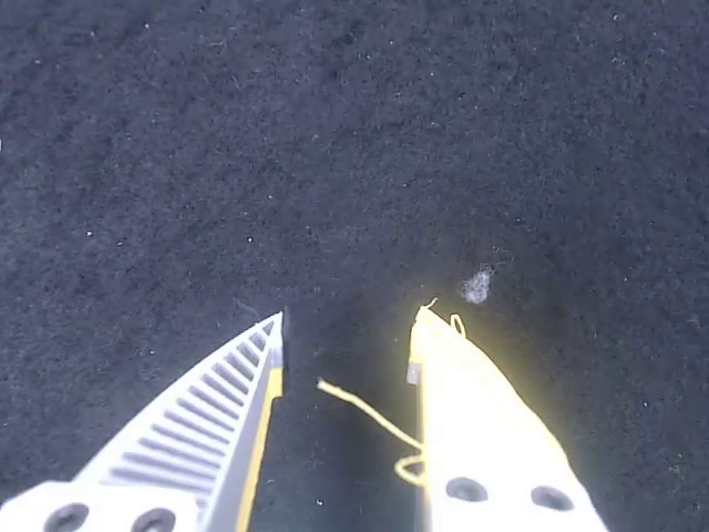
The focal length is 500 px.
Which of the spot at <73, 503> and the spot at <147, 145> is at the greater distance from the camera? The spot at <147, 145>
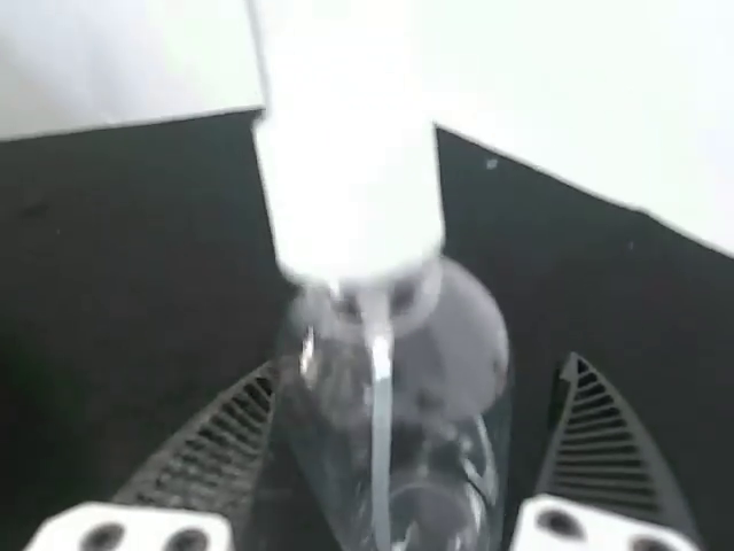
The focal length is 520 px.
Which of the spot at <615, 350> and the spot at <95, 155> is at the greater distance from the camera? The spot at <95, 155>
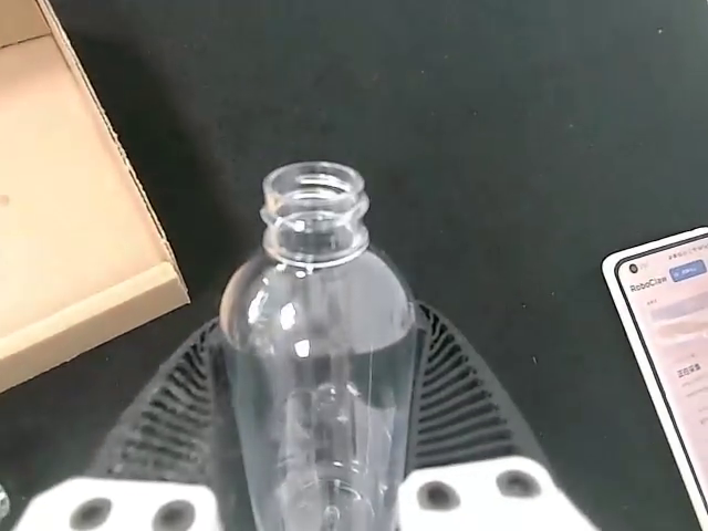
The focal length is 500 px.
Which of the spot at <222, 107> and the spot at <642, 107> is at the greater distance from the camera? The spot at <642, 107>
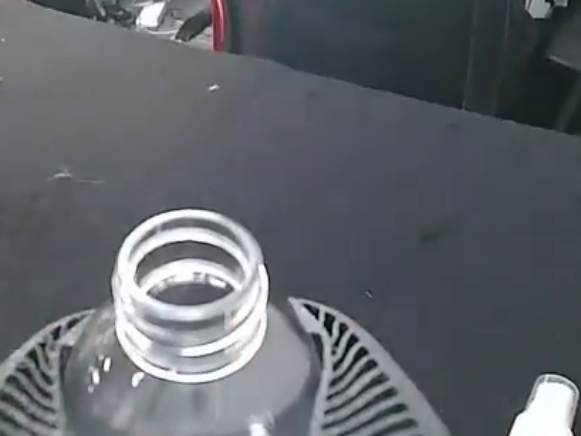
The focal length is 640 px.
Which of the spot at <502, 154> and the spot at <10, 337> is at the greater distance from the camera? The spot at <502, 154>
